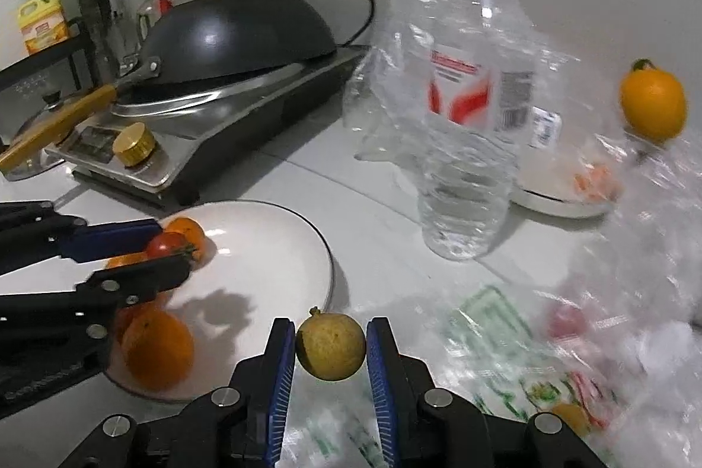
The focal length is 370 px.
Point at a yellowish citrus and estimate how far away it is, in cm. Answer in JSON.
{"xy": [330, 346], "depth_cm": 11.5}
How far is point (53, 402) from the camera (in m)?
0.182
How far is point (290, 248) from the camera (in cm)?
26.4
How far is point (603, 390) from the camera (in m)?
0.146
